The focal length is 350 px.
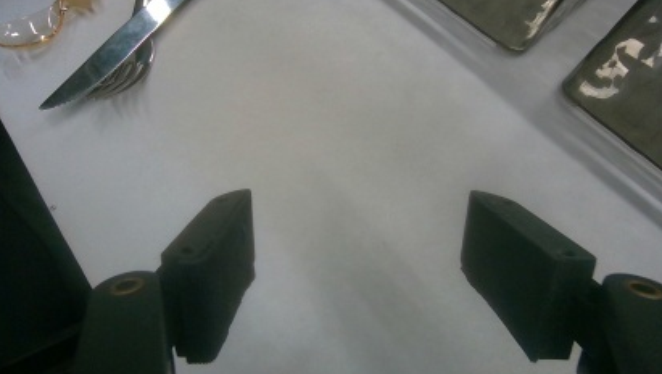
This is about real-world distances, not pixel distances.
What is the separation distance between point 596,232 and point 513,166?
47 mm

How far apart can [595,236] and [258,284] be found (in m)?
0.16

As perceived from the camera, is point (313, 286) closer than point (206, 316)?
No

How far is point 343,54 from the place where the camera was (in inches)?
7.93

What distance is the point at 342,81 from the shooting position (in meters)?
0.20

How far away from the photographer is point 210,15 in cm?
21.3

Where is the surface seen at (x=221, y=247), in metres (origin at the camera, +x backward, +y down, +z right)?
(-0.074, 0.013, -0.023)

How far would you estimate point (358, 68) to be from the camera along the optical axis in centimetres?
19.8

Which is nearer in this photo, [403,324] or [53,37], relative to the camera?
[403,324]

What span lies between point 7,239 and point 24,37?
120 millimetres

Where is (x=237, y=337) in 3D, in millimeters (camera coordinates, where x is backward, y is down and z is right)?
(-147, 64, -39)

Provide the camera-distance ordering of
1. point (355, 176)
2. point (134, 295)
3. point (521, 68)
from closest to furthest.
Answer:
point (134, 295)
point (355, 176)
point (521, 68)

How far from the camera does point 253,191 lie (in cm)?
17.1

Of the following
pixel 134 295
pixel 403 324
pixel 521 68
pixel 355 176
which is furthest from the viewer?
pixel 521 68

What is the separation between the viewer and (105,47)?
19.2 cm

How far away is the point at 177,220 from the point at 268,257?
48mm

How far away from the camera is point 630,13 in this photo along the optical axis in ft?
0.47

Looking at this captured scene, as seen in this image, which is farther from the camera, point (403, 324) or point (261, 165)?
point (261, 165)

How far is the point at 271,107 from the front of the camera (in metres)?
0.19

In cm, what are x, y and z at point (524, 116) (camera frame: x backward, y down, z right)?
(-18.6, -3.7, 10.2)

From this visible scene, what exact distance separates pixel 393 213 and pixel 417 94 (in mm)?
70

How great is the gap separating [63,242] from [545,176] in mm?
245

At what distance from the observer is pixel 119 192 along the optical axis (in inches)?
6.71
